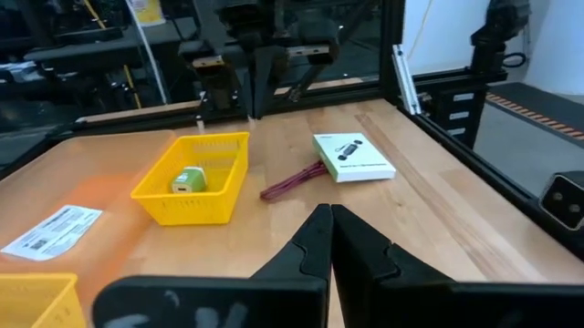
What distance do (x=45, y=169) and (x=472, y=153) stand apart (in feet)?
2.024

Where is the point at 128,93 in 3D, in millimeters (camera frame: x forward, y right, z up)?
(2323, -1319, 585)

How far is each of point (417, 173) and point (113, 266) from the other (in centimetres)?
38.0

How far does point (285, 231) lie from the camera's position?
332 millimetres

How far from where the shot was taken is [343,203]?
0.364m

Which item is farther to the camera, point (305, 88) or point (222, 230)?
point (305, 88)

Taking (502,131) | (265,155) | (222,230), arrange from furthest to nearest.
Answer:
(502,131), (265,155), (222,230)

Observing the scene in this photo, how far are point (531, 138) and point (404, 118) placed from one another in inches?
77.07

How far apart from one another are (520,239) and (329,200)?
20.1 cm

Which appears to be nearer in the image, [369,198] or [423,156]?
[369,198]

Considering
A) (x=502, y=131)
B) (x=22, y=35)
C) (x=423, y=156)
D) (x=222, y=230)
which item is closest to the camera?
(x=222, y=230)

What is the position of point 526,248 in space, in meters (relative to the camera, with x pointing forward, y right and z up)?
(0.282, 0.224, -0.078)

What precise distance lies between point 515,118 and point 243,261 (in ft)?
8.656

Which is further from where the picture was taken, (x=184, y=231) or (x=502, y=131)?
(x=502, y=131)

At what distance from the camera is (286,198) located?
0.384m

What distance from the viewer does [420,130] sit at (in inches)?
20.14

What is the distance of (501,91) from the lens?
272.8 centimetres

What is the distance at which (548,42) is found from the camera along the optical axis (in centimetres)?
243.6

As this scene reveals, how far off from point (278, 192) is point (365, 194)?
11.1cm

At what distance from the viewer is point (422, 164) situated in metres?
0.421

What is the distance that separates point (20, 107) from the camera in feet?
9.153

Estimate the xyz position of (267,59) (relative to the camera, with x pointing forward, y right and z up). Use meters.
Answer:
(0.327, -0.030, 0.119)

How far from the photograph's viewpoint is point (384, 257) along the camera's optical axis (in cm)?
6.6
